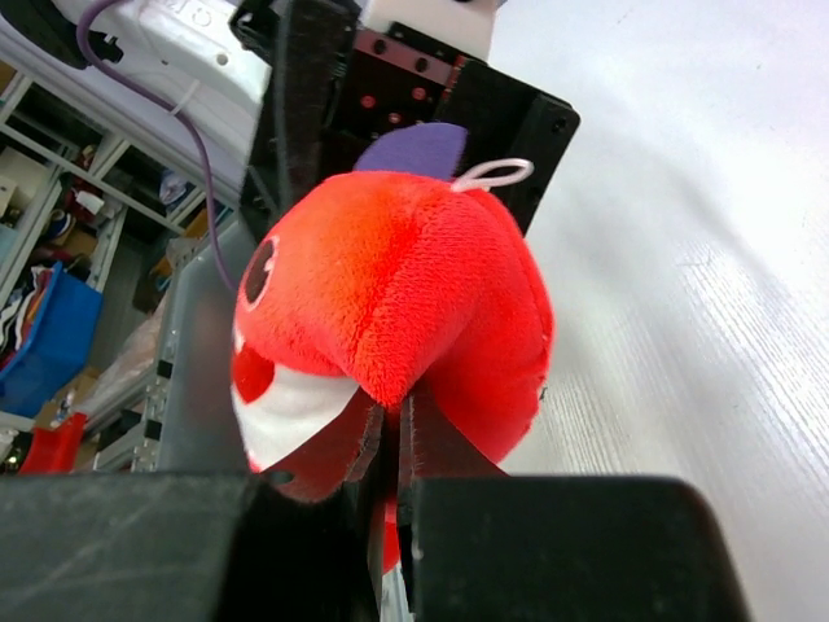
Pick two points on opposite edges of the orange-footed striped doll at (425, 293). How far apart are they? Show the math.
Actual size ~ 8.9 cm
Opposite edges: (237, 300), (545, 290)
Size in the image = sqrt((545 - 237)**2 + (300 - 290)**2) = 308 px
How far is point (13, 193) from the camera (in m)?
2.15
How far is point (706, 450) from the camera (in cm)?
32.4
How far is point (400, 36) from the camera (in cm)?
22.5
